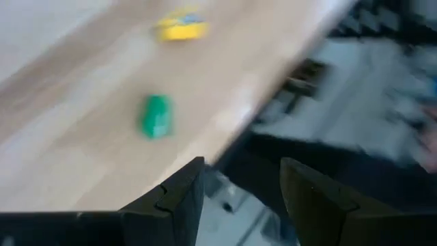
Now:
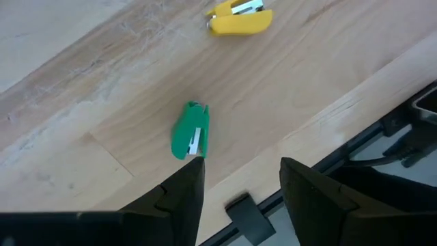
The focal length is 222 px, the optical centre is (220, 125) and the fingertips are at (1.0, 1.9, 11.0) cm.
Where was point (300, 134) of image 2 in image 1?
[227, 108]
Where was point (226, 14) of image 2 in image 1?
[172, 25]
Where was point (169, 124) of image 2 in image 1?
[137, 113]
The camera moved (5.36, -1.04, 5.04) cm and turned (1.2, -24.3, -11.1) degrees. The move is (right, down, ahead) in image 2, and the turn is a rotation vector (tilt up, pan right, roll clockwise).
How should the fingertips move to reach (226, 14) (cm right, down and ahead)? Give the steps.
Match in image 1: (172, 25)
Lens distortion: small
With the camera's turn undone = (172, 25) rotated by (-1.2, 24.3, 11.1) degrees = (287, 31)
Disparity in x = 287 - 226 = 61 px
Pixels from centre = 287 - 220 = 67 px
Depth = (focal length * move right - pixels from centre * move ahead) / disparity = (222 * 5.36 - 67 * 5.04) / 61 = (1189.92 - 337.68) / 61 = 852.24 / 61 = 14.0 cm
Right of the camera = (x - centre x) * depth / focal length = (226 - 220) * 14.0 / 222 = 0.4 cm
Down from the camera = (y - centre y) * depth / focal length = (14 - 125) * 14.0 / 222 = -7.0 cm
Offset = (right, down, depth) - fingertips = (0.4, -7.0, 14.0) - (1.0, 1.9, 11.0) = (-0.6, -8.9, 3.0) cm
If I closed now, would that point be between the fingertips? no
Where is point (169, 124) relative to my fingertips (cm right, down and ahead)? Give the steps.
Match in image 1: (137, 113)
Lens distortion: small
With the camera's turn undone = (137, 113) rotated by (-1.2, 24.3, 11.1) degrees = (237, 112)
Disparity in x = 237 - 169 = 68 px
Pixels from centre = 237 - 220 = 17 px
Depth = (focal length * move right - pixels from centre * move ahead) / disparity = (222 * 5.36 - 17 * 5.04) / 68 = (1189.92 - 85.68) / 68 = 1104.24 / 68 = 16.2 cm
Right of the camera = (x - centre x) * depth / focal length = (169 - 220) * 16.2 / 222 = -3.7 cm
Down from the camera = (y - centre y) * depth / focal length = (124 - 125) * 16.2 / 222 = -0.1 cm
Offset = (right, down, depth) - fingertips = (-3.7, -0.1, 16.2) - (1.0, 1.9, 11.0) = (-4.7, -2.0, 5.2) cm
If I closed now, would that point be between the fingertips? no
